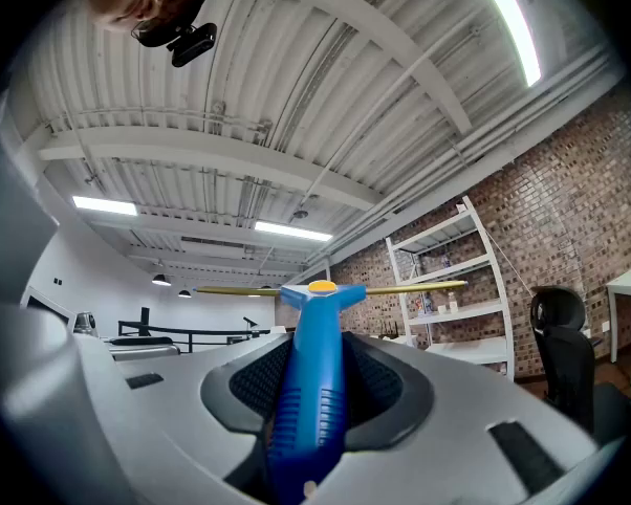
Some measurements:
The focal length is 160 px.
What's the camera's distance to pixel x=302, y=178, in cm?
approx. 171.3 cm
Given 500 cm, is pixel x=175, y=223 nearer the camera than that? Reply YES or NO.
YES
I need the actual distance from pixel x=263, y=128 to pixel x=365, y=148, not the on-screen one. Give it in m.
approx. 1.234 m
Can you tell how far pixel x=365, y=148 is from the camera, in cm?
approx. 172.1 cm
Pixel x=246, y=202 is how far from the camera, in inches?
approx. 97.7 in
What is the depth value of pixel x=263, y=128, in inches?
approx. 55.1 in
